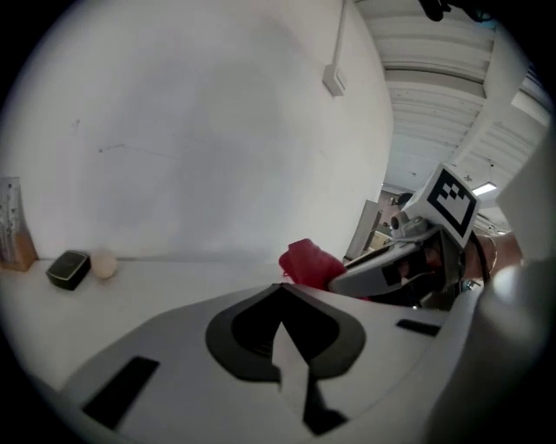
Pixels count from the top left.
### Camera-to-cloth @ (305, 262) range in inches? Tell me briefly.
That's 5.3 inches.

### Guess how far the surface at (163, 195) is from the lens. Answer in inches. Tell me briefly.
6.7 inches or so.

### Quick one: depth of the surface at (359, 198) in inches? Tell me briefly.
The surface at (359, 198) sits about 33.6 inches away.

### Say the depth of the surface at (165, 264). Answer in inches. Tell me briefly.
7.3 inches.

